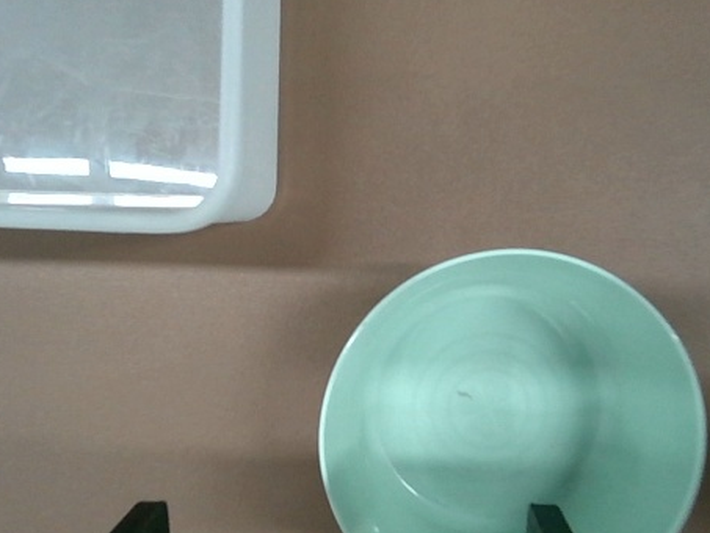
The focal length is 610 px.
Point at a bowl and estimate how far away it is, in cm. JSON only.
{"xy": [514, 378], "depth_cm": 22.9}
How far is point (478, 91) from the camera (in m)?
0.22
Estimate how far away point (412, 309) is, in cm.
21.6
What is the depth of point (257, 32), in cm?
15.5
